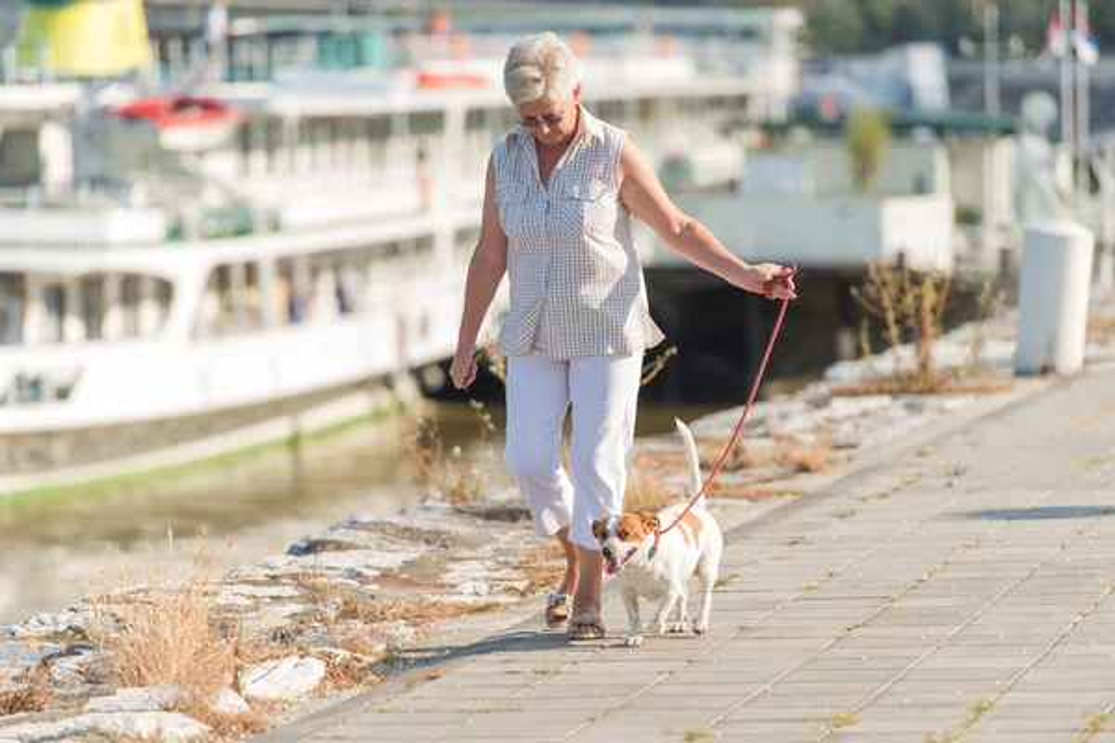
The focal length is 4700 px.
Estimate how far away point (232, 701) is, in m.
11.51
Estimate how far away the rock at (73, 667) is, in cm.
1259.1
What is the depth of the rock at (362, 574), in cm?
1556.9
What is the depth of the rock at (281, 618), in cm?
1391.4
